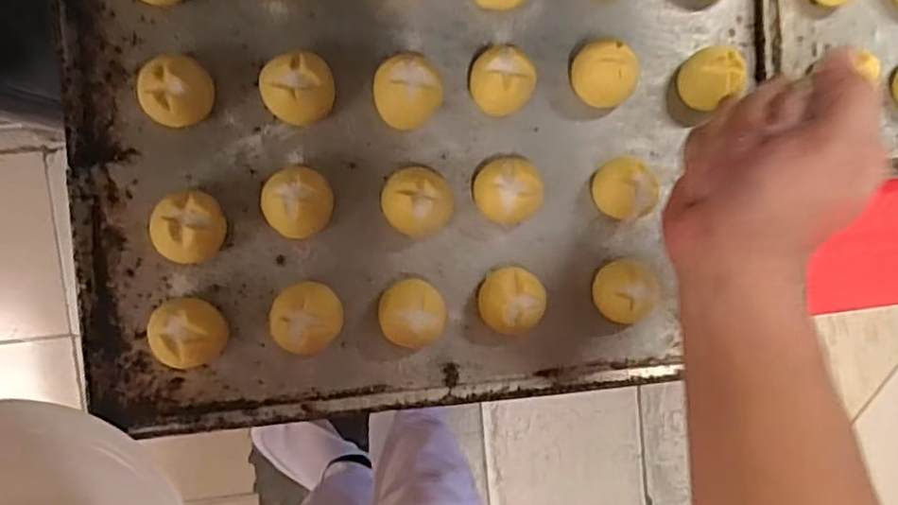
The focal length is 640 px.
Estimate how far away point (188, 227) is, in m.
0.352
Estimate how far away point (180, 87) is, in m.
0.350
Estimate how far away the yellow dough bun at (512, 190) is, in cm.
39.7
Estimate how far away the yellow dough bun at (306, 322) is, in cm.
38.1
